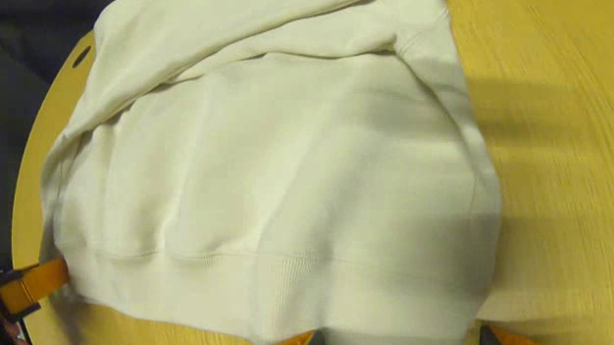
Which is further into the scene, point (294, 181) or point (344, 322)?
point (294, 181)
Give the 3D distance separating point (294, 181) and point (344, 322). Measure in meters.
~0.087 m
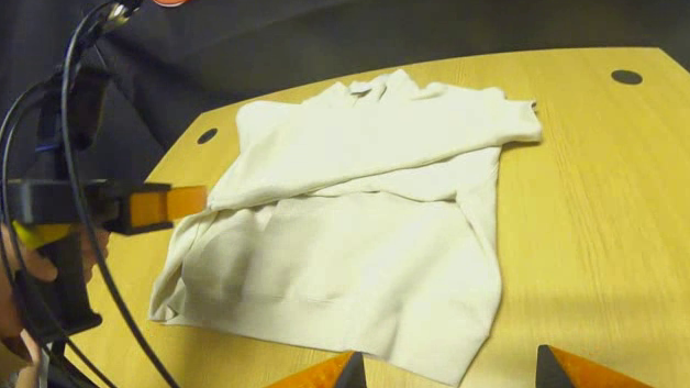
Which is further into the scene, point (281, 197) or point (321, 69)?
point (321, 69)
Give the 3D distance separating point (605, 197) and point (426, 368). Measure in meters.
~0.254 m
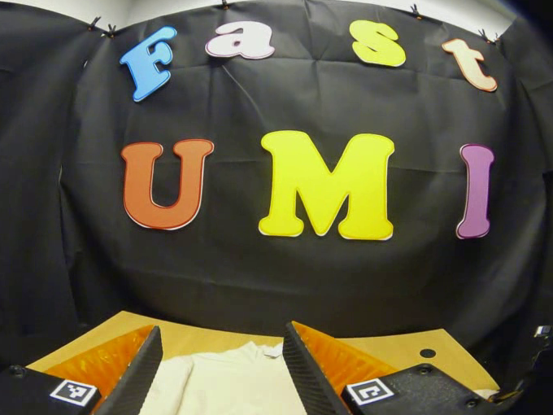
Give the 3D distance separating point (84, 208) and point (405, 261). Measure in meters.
~1.021 m
